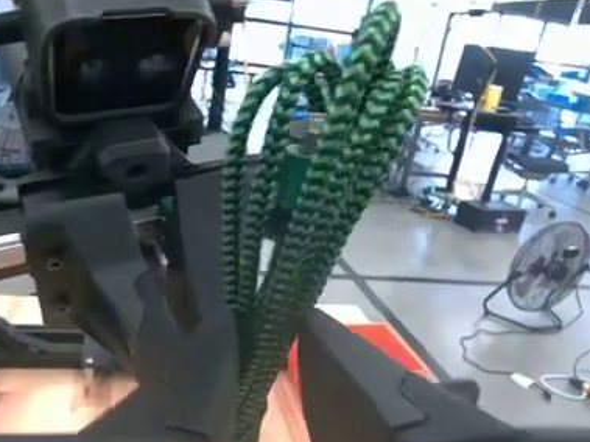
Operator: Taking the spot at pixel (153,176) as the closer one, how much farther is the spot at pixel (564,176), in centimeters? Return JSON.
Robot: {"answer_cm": 526.4}
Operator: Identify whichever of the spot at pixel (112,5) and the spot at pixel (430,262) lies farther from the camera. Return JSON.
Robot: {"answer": "spot at pixel (430,262)"}
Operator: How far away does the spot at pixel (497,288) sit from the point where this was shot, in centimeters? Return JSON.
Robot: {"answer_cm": 338.6}
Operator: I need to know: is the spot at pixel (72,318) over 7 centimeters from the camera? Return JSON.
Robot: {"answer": true}
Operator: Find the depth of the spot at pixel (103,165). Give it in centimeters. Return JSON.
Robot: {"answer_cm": 15.4}
